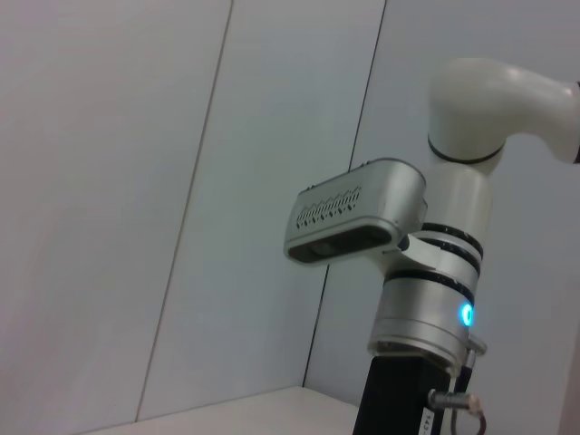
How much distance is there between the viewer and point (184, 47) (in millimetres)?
579

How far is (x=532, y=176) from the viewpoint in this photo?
2.771 feet

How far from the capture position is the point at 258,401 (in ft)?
2.48

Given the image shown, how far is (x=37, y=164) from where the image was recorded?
18.05 inches

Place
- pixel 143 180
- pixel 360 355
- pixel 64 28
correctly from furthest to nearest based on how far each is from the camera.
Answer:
pixel 360 355
pixel 143 180
pixel 64 28

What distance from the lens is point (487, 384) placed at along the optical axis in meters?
0.81

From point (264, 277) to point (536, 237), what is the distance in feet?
1.33

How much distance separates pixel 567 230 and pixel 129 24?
0.66 m

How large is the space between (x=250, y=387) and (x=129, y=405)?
0.749 feet

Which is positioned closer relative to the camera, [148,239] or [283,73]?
[148,239]

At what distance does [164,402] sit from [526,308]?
526 millimetres

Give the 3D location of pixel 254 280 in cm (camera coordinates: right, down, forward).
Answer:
(-4.1, 8.3, 75.3)

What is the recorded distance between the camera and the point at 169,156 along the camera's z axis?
584mm

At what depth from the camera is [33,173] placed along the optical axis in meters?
0.46

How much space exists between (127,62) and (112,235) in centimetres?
16.4

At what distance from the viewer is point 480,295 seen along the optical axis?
2.741 feet

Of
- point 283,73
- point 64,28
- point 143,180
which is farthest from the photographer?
point 283,73

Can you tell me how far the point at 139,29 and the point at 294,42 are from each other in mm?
279

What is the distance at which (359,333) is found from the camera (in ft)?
2.93

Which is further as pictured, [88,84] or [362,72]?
[362,72]

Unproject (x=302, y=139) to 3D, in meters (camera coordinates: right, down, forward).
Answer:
(0.027, -0.119, 0.808)

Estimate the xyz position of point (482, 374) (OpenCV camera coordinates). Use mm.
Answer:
(290, 227, 814)

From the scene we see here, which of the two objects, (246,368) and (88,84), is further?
(246,368)
